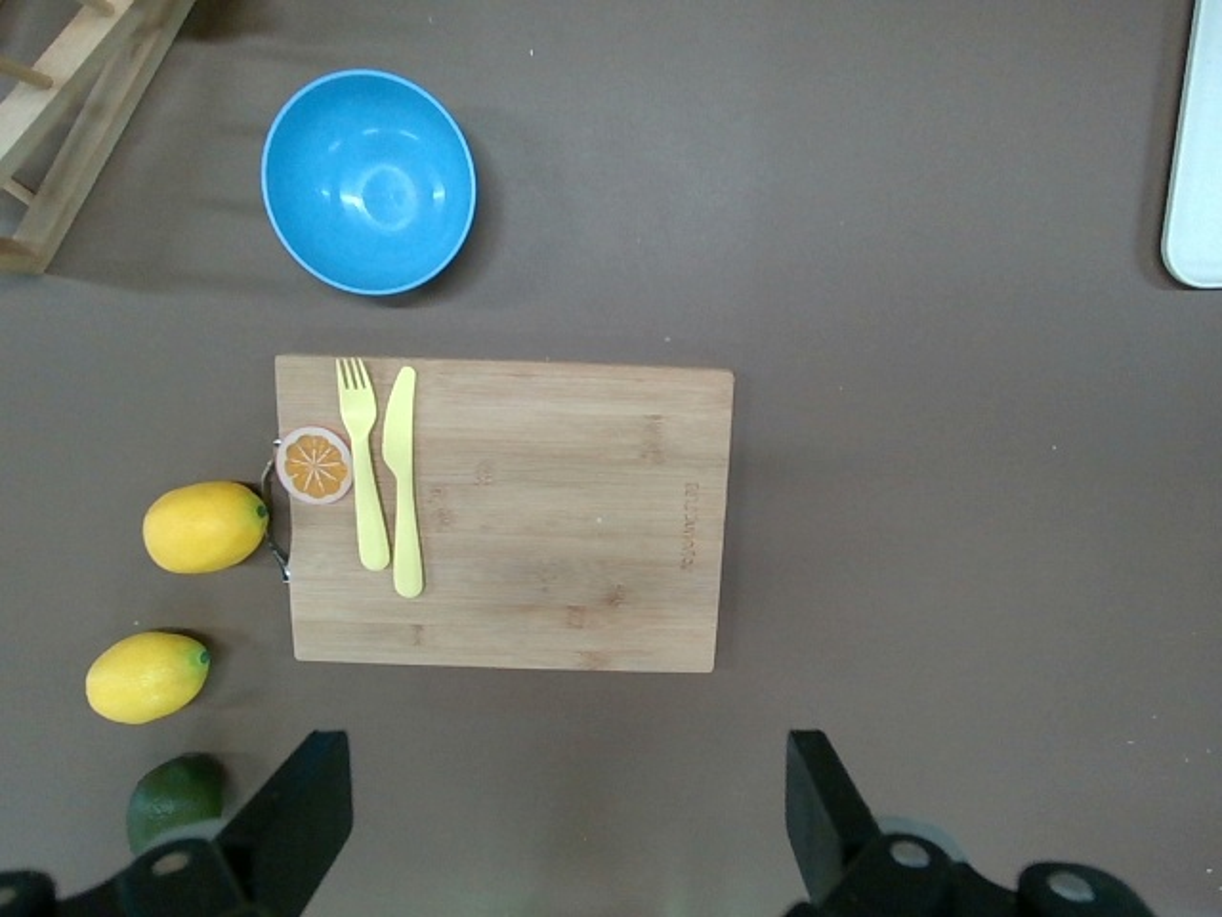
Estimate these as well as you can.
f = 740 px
Q: If you covered the half of the photo that doesn't show the orange at (312, 457), which half would stay visible, right or left?
A: left
Q: With a gradient filter shading the upper part of the frame, which of the green fruit at (180, 793) or the orange at (312, 457) receives heavier shading?
A: the orange
